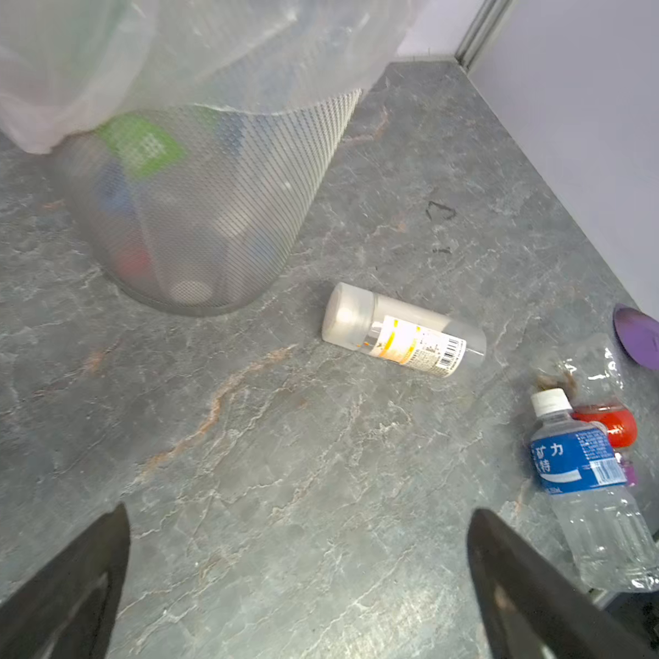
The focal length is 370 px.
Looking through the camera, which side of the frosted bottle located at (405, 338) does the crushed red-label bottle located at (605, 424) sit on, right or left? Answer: Right
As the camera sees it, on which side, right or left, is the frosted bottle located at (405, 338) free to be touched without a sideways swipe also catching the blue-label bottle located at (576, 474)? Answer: Left
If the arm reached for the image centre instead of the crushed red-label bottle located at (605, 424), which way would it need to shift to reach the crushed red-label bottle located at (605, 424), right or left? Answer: Right
